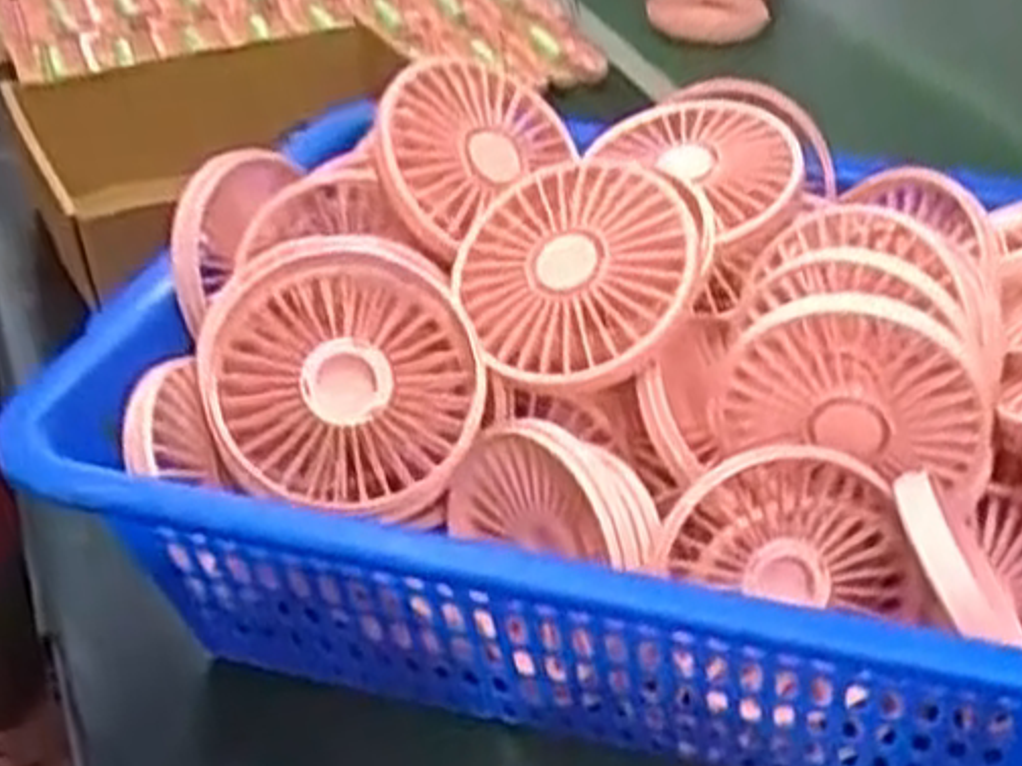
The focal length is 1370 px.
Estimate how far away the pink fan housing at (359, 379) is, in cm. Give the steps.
Opposite edges: (196, 374), (487, 374)
Physical size ≈ 9.8 cm
Size in pixels = 487 - 196 = 291 px
Depth = focal length · physical size / size in pixels = 1370 · 9.8 / 291 = 46.1 cm
